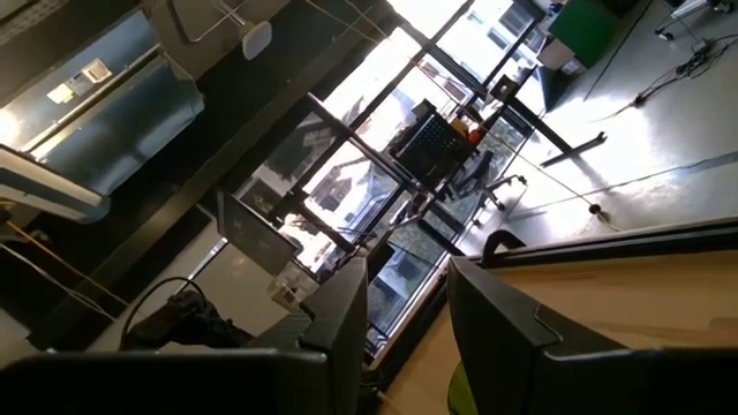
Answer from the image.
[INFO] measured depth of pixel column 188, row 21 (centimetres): 293.5
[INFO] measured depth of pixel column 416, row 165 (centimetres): 251.3
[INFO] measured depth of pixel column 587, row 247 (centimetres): 48.4
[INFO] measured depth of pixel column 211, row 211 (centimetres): 332.8
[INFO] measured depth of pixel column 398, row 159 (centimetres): 250.3
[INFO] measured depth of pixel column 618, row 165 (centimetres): 245.2
